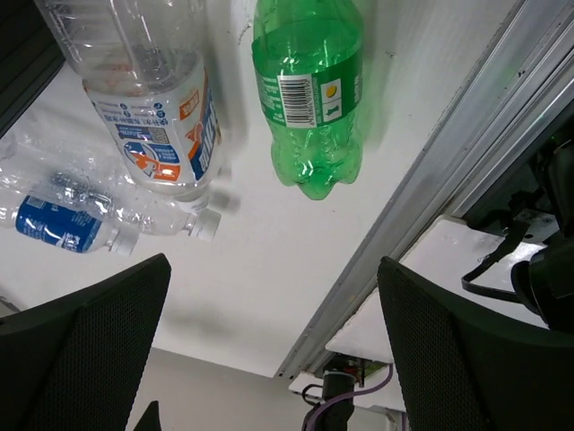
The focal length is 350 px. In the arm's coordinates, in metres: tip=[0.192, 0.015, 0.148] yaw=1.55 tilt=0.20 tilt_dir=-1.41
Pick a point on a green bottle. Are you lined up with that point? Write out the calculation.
Green bottle: at (309, 90)
Spot straight below the gripper: (306, 135)
Gap right in the image ~ 0.001 m
Gap up in the image ~ 0.029 m
Image right, in the arm's axes = (cos(yaw), sin(yaw)) = (cos(1.55), sin(1.55)) = (0.021, 1.000)
Image up, in the arm's axes = (-sin(yaw), cos(yaw)) = (-1.000, 0.021)
Move = gap right * image right + gap up * image up = 0.001 * (0.021, 1.000) + 0.029 * (-1.000, 0.021) = (-0.029, 0.002) m
New position = tip + move = (0.192, 0.015) + (-0.029, 0.002) = (0.163, 0.017) m
Distance to move = sqrt((-0.029)**2 + 0.002**2) = 0.029 m
Lined up (within 0.02 m)? 0.029 >= 0.02, so no
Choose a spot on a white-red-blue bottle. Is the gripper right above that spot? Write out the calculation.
White-red-blue bottle: at (152, 99)
Spot straight below the gripper: (306, 135)
Gap right in the image ~ -0.087 m
Gap up in the image ~ 0.013 m
Image right, in the arm's axes = (cos(yaw), sin(yaw)) = (cos(1.55), sin(1.55)) = (0.021, 1.000)
Image up, in the arm's axes = (-sin(yaw), cos(yaw)) = (-1.000, 0.021)
Move = gap right * image right + gap up * image up = -0.087 * (0.021, 1.000) + 0.013 * (-1.000, 0.021) = (-0.015, -0.087) m
New position = tip + move = (0.192, 0.015) + (-0.015, -0.087) = (0.177, -0.072) m
Distance to move = sqrt((-0.015)**2 + (-0.087)**2) = 0.088 m
Lined up (within 0.02 m)? 0.088 >= 0.02, so no
